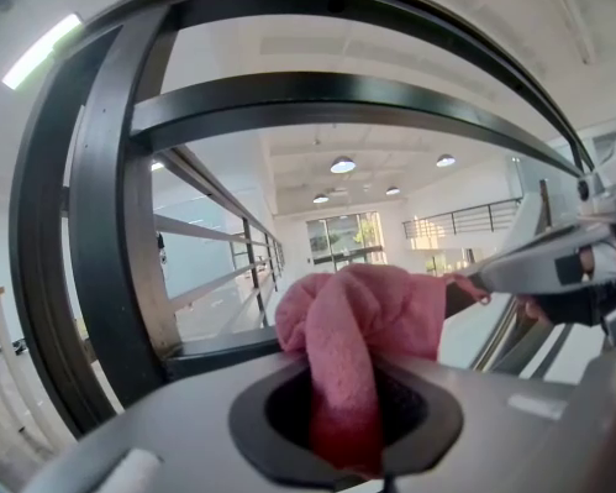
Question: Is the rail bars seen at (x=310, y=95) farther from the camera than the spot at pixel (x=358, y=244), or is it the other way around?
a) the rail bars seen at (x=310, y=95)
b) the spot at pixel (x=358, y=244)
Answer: b

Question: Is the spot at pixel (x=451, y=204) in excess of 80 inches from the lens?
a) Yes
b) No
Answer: a

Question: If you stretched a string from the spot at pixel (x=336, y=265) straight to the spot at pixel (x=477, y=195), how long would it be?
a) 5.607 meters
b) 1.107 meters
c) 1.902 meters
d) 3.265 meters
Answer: a

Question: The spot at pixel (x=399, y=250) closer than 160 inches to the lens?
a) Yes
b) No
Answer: b

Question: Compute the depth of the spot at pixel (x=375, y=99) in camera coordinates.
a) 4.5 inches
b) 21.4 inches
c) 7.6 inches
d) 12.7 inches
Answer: a

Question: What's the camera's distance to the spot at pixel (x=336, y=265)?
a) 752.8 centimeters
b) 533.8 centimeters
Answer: a

